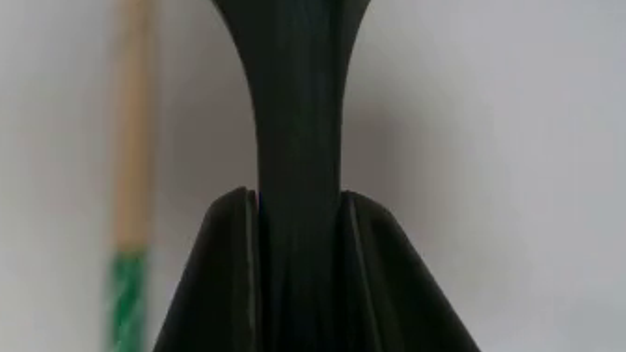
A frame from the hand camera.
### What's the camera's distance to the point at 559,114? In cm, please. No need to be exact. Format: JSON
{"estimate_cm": 24}

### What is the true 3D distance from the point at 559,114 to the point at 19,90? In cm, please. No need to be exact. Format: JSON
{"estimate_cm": 21}

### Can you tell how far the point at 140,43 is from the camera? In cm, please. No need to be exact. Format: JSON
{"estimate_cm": 24}

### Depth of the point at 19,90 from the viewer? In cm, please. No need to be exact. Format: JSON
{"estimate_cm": 23}

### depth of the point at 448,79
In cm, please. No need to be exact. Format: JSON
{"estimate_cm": 23}

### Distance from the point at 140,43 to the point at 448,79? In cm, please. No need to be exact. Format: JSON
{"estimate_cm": 12}

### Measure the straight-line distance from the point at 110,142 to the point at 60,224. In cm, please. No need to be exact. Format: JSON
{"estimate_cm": 4}

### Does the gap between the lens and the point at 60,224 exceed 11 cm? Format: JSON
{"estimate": true}

